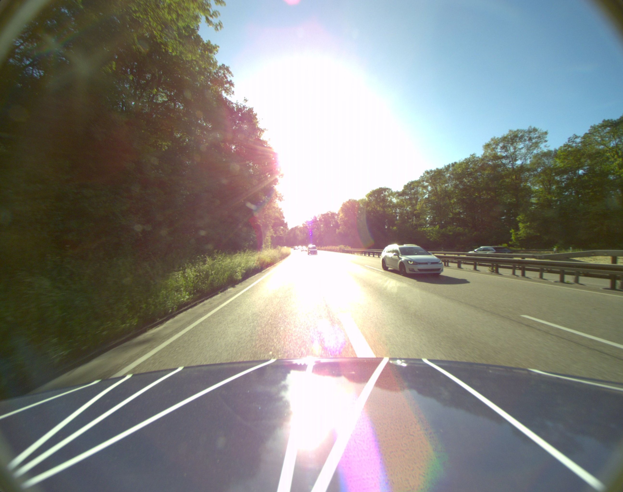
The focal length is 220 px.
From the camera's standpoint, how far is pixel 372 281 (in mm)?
10037

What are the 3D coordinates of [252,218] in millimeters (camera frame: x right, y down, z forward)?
(-6599, -3260, 23937)

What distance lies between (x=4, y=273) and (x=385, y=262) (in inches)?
532

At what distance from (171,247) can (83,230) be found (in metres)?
3.98

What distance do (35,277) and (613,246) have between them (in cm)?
5613

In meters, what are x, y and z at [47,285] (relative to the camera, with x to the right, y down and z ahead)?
(-6.36, 0.89, 5.26)

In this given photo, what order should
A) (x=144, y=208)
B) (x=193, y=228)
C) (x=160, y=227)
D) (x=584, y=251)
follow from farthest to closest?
(x=584, y=251)
(x=193, y=228)
(x=160, y=227)
(x=144, y=208)

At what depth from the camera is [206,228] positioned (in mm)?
14108

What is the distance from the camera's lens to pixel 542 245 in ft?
127

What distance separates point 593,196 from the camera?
144 feet

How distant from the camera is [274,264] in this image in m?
21.1

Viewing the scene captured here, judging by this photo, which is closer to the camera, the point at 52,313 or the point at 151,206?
the point at 52,313

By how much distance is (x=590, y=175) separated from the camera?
45.2 meters

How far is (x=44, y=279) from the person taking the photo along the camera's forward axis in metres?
5.22

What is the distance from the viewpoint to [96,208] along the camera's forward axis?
7.12 m

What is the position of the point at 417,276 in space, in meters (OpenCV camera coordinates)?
(5.20, 1.40, 10.85)

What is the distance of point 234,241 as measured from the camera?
65.2 ft

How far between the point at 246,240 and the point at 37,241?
18379 mm

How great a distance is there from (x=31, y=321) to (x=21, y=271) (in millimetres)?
3766

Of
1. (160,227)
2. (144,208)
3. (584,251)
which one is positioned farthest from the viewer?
(584,251)

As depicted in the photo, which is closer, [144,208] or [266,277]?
[144,208]

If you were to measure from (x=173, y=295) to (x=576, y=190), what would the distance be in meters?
73.8
